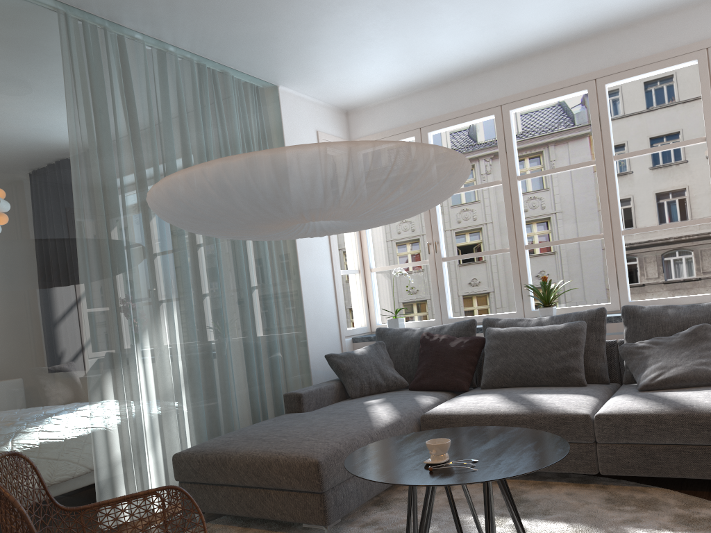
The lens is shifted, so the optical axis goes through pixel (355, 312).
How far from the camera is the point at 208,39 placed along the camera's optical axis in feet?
12.3

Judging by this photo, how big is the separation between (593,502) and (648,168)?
191 feet

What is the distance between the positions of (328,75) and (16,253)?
104 inches

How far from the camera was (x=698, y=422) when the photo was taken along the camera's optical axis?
280cm

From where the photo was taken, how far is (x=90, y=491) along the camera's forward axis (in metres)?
3.04

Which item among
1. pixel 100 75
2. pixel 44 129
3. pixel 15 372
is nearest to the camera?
pixel 15 372

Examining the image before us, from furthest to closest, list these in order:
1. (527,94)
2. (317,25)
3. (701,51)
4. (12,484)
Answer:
(527,94) → (701,51) → (317,25) → (12,484)

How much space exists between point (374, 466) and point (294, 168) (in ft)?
3.65

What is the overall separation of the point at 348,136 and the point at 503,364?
2.62m

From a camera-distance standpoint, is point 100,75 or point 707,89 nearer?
point 100,75

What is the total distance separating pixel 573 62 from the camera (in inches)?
174

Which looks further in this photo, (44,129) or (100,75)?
(100,75)

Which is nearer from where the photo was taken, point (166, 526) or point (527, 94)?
point (166, 526)

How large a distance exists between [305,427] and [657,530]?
5.70 feet

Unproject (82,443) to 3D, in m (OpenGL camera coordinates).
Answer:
(-1.34, -0.65, -3.02)

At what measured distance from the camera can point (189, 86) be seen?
3854 mm

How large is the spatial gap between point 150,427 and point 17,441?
0.73 m

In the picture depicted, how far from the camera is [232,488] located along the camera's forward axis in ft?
9.97

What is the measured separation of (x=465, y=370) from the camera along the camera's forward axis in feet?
13.4

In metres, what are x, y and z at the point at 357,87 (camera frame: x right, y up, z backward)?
(0.01, 1.78, -4.85)

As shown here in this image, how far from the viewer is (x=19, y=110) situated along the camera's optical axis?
2.90m

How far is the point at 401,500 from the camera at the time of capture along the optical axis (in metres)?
3.28

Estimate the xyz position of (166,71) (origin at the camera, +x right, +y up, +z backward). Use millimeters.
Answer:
(-1139, 1461, -3711)
